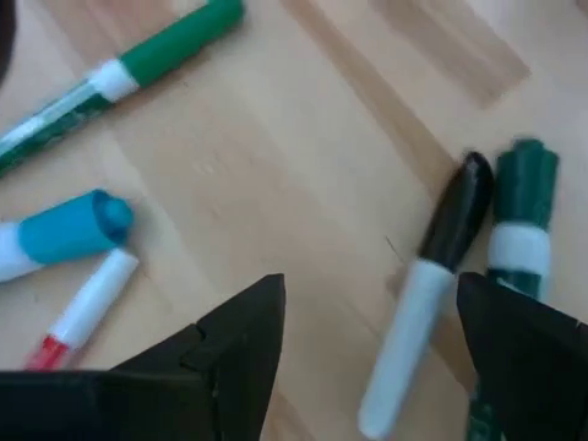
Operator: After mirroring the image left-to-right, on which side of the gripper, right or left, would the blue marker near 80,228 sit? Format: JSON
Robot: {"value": "right"}
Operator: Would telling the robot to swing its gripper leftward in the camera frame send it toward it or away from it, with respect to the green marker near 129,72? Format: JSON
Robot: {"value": "toward it"}
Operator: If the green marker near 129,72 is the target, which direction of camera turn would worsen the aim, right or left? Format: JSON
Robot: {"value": "right"}
